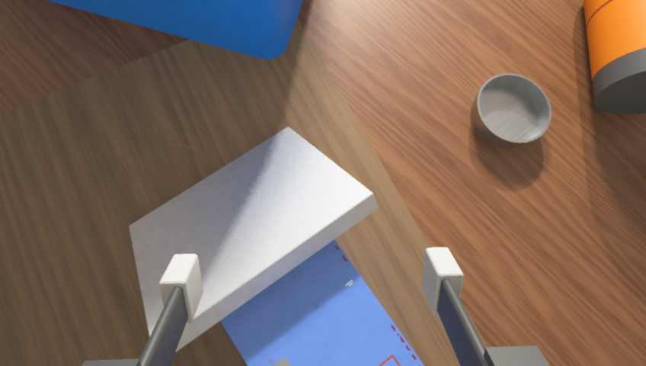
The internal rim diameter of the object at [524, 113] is 4.7 cm.
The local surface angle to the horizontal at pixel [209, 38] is 90 degrees.
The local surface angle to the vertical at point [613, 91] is 0 degrees.
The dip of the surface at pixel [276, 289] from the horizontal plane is 0 degrees.
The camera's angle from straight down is 15 degrees.
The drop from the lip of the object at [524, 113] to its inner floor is 1.1 cm.
